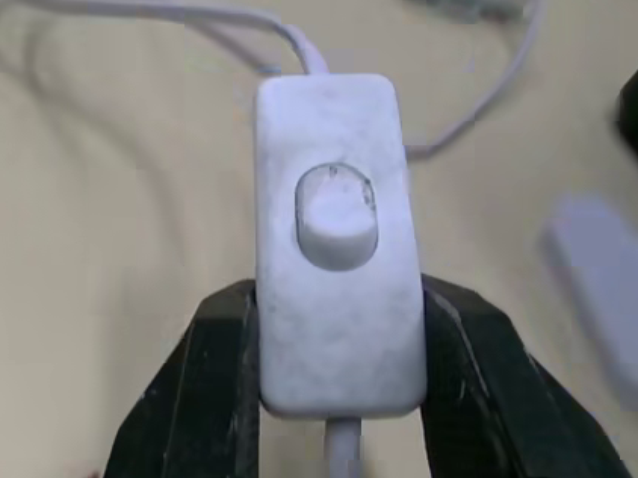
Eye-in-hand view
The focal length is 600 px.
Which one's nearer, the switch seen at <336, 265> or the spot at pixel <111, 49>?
switch seen at <336, 265>
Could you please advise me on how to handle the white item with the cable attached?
Please hold it gently by its hard casing and avoid pulling on the cable.
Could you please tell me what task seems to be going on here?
The gripper seems to be holding or picking up a white inline cord switch.
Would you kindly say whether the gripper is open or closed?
The gripper is closed around the object between its fingers, though the fingers are held apart by it.
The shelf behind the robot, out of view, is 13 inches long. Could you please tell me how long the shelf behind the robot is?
13 inches.
